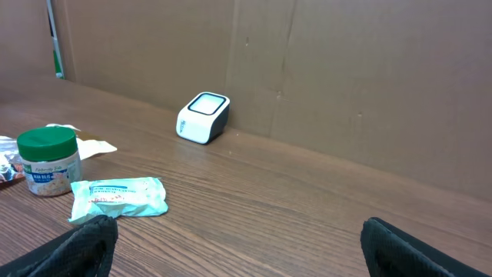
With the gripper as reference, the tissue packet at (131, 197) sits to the left.
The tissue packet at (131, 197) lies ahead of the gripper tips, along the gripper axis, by 206 mm.
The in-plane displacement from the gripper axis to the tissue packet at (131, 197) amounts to 158 mm left and 148 mm down.
